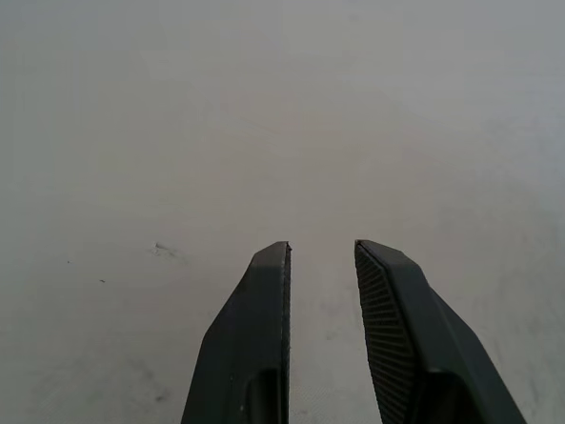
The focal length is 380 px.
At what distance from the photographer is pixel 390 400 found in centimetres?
7.0

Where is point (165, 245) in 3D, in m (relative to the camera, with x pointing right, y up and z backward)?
(-0.045, -0.013, -0.144)

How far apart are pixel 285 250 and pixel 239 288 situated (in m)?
0.017

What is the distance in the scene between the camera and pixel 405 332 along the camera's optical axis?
6.2 cm

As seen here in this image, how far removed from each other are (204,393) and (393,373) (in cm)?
3.4

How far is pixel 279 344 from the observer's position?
0.061 meters

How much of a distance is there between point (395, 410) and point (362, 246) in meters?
0.038

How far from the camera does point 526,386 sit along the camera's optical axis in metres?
0.130

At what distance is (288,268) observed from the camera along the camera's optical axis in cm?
8.6

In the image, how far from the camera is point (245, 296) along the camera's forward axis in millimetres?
71

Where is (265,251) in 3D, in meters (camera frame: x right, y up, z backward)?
(-0.004, -0.009, -0.088)

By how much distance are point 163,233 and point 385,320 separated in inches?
4.02

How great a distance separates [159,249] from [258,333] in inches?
3.53

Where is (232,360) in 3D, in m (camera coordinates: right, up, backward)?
(-0.008, -0.024, -0.061)

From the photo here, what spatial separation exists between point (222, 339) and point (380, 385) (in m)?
0.036

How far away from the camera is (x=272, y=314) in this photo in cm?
6.6

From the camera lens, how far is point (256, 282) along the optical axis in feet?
0.243

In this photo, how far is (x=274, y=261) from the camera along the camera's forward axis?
8.0 centimetres
